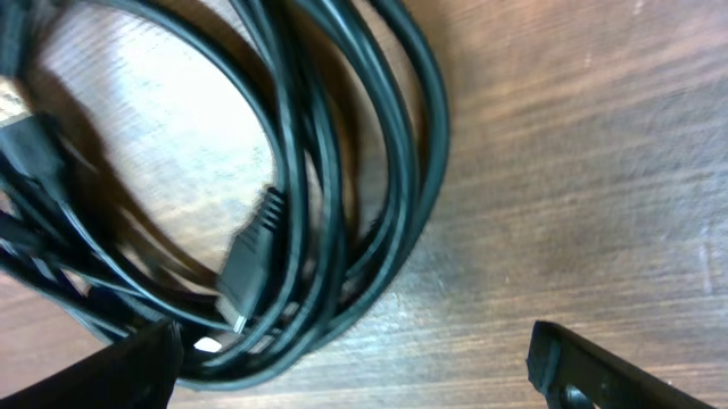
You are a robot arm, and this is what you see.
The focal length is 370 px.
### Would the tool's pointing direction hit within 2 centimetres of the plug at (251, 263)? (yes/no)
No

